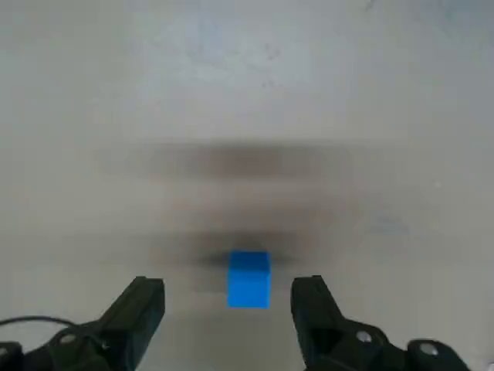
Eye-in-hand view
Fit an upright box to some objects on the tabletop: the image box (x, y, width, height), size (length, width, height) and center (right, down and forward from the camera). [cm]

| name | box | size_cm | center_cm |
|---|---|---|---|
| blue cube | [228, 251, 43, 57] | [3.4, 3.3, 3.9] | [0.2, 7.9, 26.0] |

